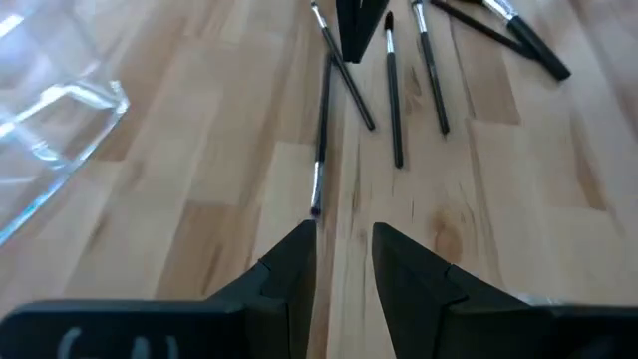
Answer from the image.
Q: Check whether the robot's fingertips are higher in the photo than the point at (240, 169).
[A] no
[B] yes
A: [A] no
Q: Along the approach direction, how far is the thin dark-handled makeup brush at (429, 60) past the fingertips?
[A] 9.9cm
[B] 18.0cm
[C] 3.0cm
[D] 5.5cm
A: [B] 18.0cm
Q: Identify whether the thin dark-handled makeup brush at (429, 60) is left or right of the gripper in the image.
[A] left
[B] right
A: [B] right
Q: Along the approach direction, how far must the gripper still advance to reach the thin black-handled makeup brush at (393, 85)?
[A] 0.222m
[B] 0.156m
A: [B] 0.156m
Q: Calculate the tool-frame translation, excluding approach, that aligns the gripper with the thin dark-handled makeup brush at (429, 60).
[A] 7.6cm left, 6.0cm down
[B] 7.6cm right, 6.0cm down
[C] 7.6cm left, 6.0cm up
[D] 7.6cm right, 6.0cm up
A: [D] 7.6cm right, 6.0cm up
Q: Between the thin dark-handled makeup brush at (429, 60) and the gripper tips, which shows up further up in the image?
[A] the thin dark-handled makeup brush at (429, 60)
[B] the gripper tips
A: [A] the thin dark-handled makeup brush at (429, 60)
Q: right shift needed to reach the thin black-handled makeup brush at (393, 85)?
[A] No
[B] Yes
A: [B] Yes
